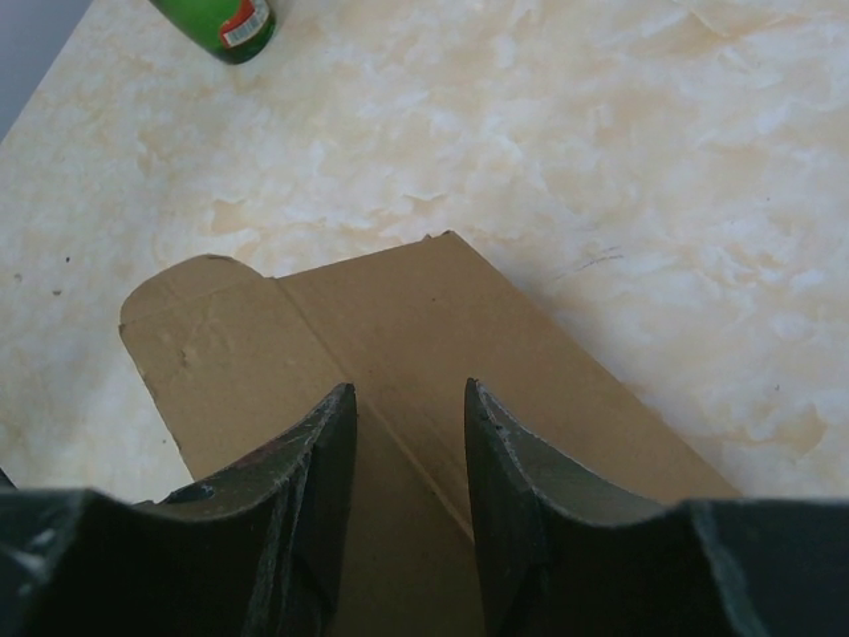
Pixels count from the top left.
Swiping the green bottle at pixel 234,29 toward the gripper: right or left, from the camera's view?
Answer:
right
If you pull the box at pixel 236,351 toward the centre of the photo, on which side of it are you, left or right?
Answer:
right
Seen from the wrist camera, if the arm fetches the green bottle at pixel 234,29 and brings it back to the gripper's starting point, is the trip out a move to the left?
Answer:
yes
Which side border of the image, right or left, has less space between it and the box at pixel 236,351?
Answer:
left
